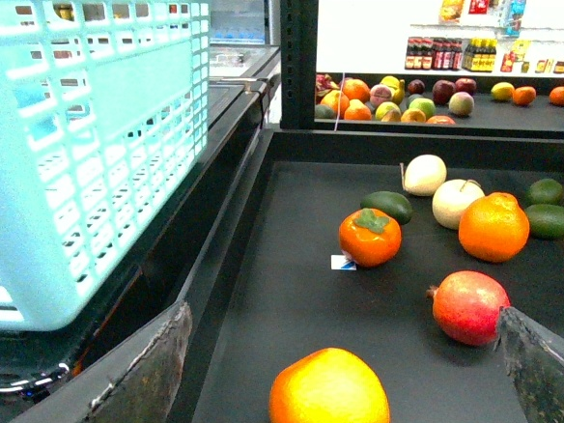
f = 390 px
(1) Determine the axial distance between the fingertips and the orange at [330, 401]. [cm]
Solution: Around 11.2 cm forward.
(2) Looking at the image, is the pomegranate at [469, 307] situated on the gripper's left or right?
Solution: Right, that's it.
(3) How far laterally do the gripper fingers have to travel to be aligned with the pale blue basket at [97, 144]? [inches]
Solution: 5.4 in to the left to line up with the pale blue basket at [97, 144].
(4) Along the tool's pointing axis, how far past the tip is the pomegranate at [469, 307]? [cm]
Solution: 23.8 cm in the pointing direction.
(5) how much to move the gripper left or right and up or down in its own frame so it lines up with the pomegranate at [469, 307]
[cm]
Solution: In the gripper's frame, pointing the fingers straight at the pomegranate at [469, 307] calls for a shift of 16.3 cm to the right and 20.0 cm down.
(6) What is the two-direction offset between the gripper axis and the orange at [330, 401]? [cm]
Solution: In the tool frame, pointing the fingers straight at the orange at [330, 401] calls for a shift of 0.8 cm to the right and 18.3 cm down.
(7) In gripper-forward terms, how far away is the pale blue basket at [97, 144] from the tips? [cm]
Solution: Still 15.1 cm.
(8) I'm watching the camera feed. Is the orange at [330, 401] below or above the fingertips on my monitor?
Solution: The orange at [330, 401] appears below the fingertips in the camera image.
